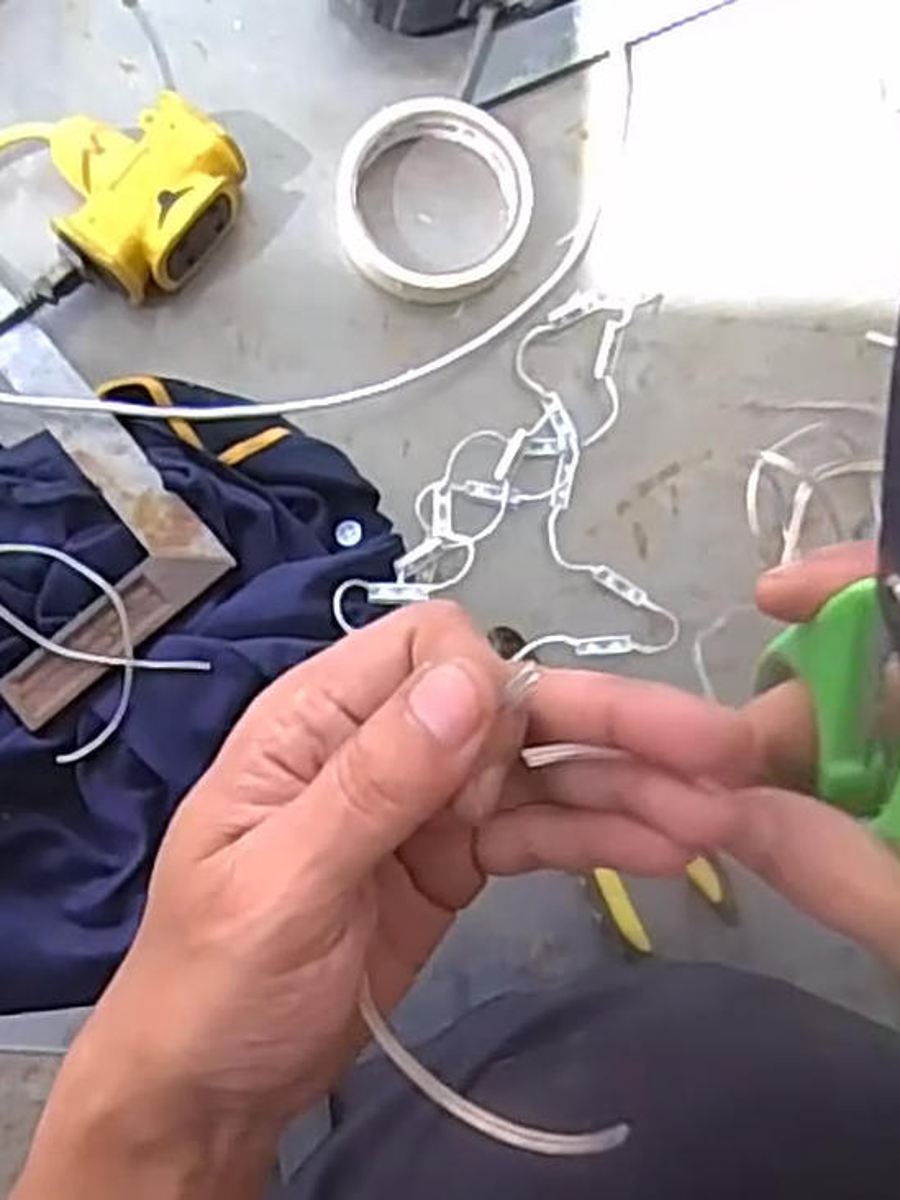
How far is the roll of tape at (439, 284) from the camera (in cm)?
56.8
